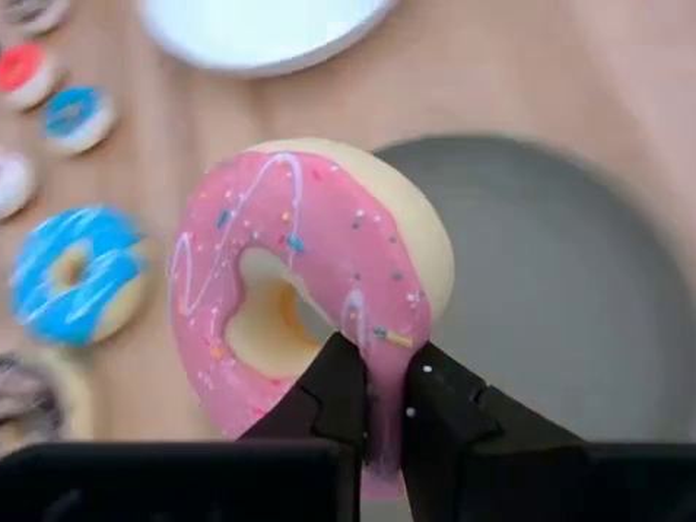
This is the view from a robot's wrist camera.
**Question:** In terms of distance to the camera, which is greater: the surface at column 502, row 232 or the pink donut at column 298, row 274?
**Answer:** surface at column 502, row 232

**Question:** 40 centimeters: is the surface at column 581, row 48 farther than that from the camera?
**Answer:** No

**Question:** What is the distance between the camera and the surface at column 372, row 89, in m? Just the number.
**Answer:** 0.28

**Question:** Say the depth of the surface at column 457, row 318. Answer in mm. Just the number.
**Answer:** 227

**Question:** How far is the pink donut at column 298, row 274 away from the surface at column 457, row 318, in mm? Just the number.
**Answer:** 148

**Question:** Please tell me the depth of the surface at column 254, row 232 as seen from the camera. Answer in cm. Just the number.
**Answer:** 10

